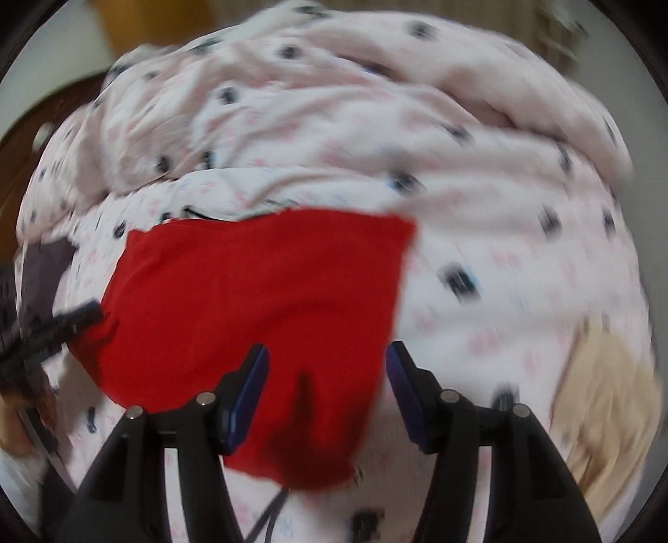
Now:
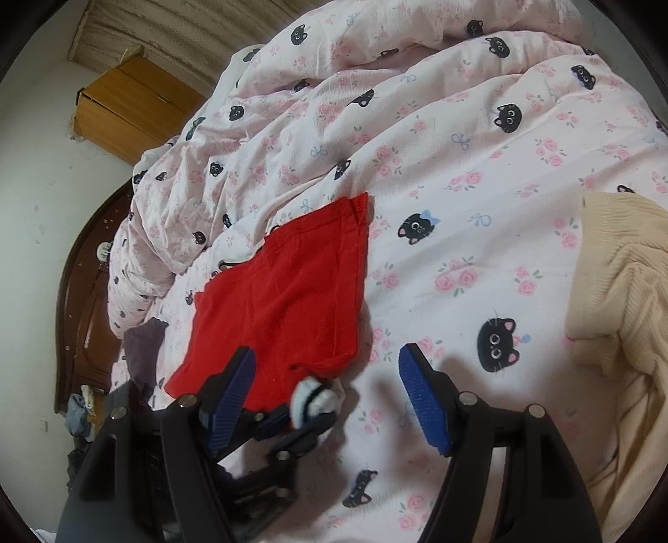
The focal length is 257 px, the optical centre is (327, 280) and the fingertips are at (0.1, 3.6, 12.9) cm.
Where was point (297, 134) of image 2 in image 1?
[368, 119]
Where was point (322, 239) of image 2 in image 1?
[360, 249]
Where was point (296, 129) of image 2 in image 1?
[370, 114]
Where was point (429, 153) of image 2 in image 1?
[487, 218]
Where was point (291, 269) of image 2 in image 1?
[307, 264]
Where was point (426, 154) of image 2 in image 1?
[484, 217]
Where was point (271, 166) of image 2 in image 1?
[311, 131]
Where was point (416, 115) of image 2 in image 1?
[490, 177]
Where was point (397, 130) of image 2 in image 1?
[471, 180]
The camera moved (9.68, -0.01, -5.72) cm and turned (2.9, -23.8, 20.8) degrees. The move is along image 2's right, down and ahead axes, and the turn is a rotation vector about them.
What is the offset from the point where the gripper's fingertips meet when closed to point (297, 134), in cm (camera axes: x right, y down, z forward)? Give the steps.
In image 1: (368, 119)
Lens distortion: large, but it mostly cancels out here
Without the rotation = (368, 119) rotated by (-2.9, 23.8, -20.8) degrees = (418, 95)
Parallax in x = 418 − 297 = 121 px
Pixels from centre = 418 − 327 = 91 px
Depth = (focal length × move right − pixels from centre × move ahead) / parallax = (257 × 9.68 − 91 × (-5.72)) / 121 = (2487.76 − (-520.52)) / 121 = 3008.28 / 121 = 24.9 cm
Right of the camera ≈ -3.4 cm
Down from the camera ≈ -16.0 cm
From the fingertips = (right, down, depth) − fingertips = (-3.4, -16.0, 24.9) − (0.1, 3.6, 12.9) = (-3.5, -19.6, 12.0) cm
Between the fingers? no
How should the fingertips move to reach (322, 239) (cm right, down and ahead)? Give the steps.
In image 1: (360, 249)
Lens distortion: small
Without the rotation = (360, 249) rotated by (-2.9, 23.8, -20.8) degrees = (465, 226)
Parallax in x = 465 − 322 = 143 px
Pixels from centre = 465 − 327 = 138 px
Depth = (focal length × move right − pixels from centre × move ahead) / parallax = (257 × 9.68 − 138 × (-5.72)) / 143 = (2487.76 − (-789.36)) / 143 = 3277.12 / 143 = 22.9 cm
Right of the camera = (x − centre x) × depth / focal length = (322 − 327) × 22.9 / 257 = -0.4 cm
Down from the camera = (y − centre y) × depth / focal length = (239 − 280) × 22.9 / 257 = -3.7 cm
From the fingertips = (right, down, depth) − fingertips = (-0.4, -3.7, 22.9) − (0.1, 3.6, 12.9) = (-0.5, -7.3, 10.0) cm
Between the fingers? no
